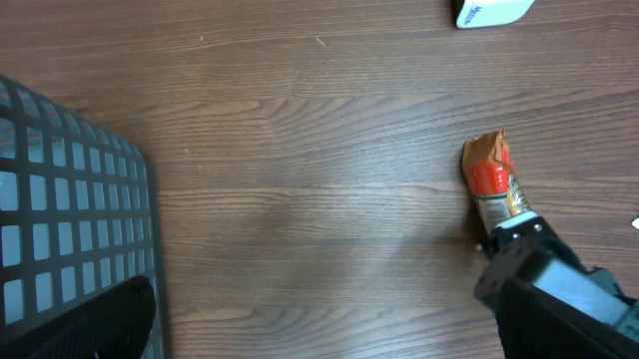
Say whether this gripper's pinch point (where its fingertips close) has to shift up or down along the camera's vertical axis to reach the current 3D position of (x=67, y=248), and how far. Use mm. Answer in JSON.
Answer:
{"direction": "down", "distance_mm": 21}

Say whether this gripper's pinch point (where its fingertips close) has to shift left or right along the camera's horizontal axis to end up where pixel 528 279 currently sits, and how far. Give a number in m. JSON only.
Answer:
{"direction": "right", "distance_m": 0.121}

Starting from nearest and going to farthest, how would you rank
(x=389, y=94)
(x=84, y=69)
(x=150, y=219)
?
1. (x=150, y=219)
2. (x=389, y=94)
3. (x=84, y=69)

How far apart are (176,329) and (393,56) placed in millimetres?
481

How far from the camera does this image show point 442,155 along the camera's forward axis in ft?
1.43

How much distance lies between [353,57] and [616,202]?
1.299 ft

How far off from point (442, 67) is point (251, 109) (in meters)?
0.27

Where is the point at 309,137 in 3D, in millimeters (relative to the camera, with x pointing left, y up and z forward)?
(15, 60, 447)

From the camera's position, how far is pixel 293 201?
44.2cm

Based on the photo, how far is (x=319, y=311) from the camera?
42.9 centimetres

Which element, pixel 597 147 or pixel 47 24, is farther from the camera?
pixel 47 24

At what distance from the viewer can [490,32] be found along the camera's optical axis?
0.45m

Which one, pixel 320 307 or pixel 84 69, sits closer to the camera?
pixel 320 307

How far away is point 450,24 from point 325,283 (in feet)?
1.30

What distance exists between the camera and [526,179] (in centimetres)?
42.7

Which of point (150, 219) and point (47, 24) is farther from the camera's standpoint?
point (47, 24)

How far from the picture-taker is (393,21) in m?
0.45

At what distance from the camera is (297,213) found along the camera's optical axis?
0.44 meters

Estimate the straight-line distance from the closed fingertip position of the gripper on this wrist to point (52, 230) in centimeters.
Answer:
25.0

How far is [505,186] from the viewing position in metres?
0.37

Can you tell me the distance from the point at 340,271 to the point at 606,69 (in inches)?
17.69

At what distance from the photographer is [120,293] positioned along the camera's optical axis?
8.0cm

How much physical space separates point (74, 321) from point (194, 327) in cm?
42.5

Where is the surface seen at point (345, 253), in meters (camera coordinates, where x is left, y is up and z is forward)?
(-0.034, -0.098, 0.433)

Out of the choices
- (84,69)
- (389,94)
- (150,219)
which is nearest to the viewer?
(150,219)

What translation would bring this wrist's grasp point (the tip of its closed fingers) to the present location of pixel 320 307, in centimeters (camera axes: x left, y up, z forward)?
(-0.2, -13.5, 33.4)

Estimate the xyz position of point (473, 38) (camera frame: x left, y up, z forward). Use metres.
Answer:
(-0.213, 0.197, 0.446)
